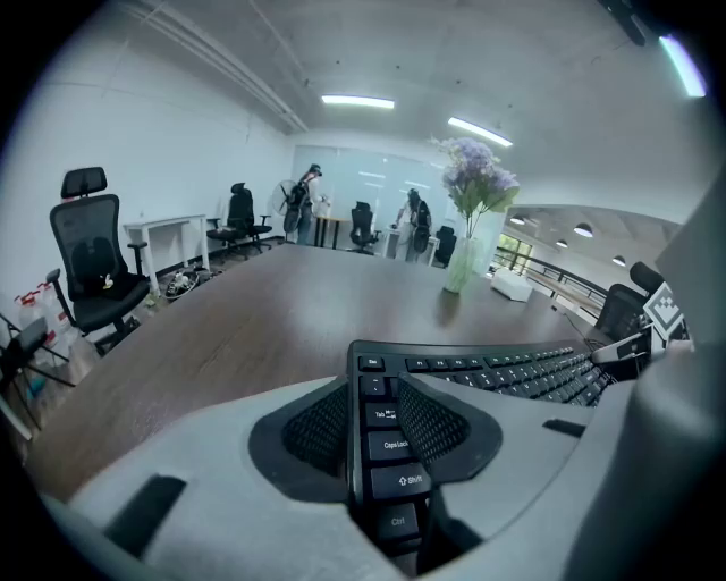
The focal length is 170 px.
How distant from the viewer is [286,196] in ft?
10.741

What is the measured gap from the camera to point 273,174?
305.3 centimetres

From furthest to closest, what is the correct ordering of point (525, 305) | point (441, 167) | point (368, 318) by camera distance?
1. point (441, 167)
2. point (525, 305)
3. point (368, 318)

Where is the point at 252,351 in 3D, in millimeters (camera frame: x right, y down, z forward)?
(-108, 57, 140)

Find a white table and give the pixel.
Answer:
[146,252]

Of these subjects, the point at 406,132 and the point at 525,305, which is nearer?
the point at 525,305

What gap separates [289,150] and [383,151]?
2185 mm

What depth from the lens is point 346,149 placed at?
3.149 meters

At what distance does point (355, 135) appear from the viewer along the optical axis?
3.022 metres

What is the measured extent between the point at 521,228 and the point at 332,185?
21.493 ft

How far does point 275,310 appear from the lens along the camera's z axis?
204 millimetres

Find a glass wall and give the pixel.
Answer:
(342, 187)

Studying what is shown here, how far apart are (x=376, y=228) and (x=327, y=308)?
149.98 inches

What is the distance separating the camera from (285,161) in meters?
3.213

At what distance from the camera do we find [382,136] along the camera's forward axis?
300.5cm

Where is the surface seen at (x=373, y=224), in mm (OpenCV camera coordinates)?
(148, -1496, 3720)

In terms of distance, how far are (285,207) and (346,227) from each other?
4.784ft

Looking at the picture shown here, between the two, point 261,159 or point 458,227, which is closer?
point 261,159

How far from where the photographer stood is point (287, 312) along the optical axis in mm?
204
